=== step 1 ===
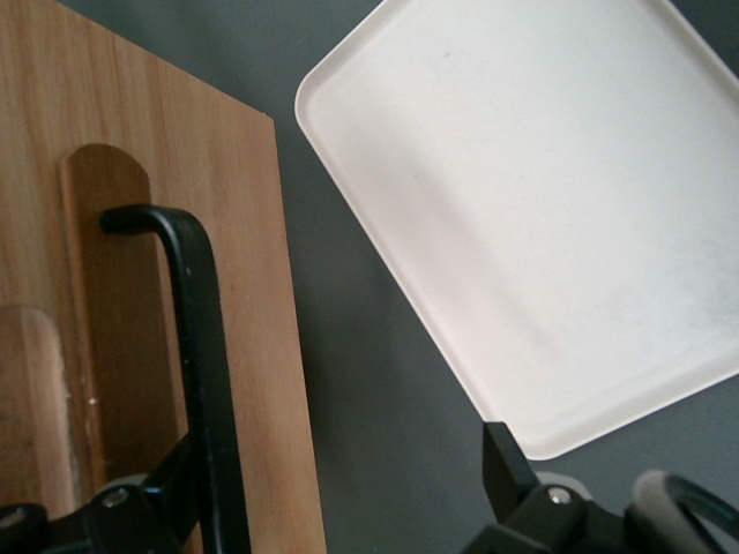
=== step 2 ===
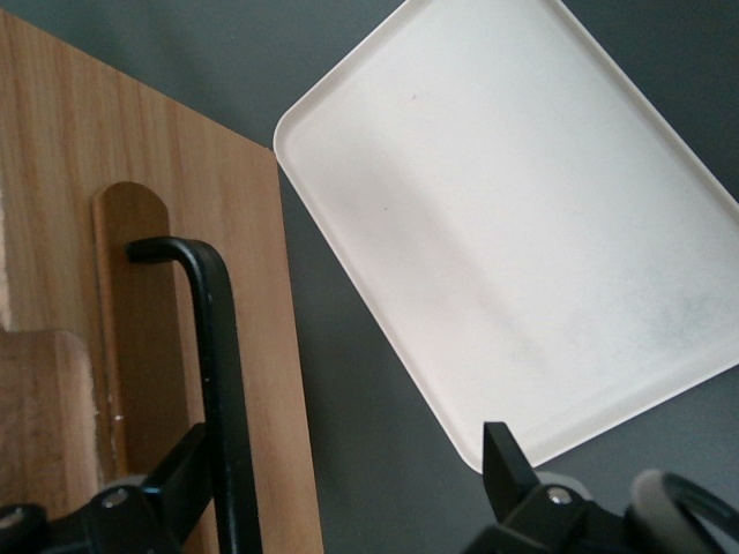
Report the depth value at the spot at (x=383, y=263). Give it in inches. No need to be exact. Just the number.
16
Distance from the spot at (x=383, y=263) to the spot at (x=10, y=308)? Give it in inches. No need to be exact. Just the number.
12
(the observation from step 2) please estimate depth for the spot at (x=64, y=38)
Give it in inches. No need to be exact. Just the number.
21
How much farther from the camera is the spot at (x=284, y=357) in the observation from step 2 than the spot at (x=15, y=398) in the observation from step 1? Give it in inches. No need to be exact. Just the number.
5
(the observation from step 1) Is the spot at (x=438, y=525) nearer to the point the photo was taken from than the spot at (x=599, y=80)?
no
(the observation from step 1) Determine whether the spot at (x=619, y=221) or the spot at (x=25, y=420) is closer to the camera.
spot at (x=25, y=420)
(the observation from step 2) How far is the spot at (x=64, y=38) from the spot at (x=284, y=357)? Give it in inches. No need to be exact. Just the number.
22
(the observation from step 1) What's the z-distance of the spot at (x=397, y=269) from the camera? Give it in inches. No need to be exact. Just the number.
15
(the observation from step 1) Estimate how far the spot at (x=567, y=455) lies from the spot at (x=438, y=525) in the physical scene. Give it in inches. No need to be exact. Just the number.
5
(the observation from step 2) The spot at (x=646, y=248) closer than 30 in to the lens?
yes
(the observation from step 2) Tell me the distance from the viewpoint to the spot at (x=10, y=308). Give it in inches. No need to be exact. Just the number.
5
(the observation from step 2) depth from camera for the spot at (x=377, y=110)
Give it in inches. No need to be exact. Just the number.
16
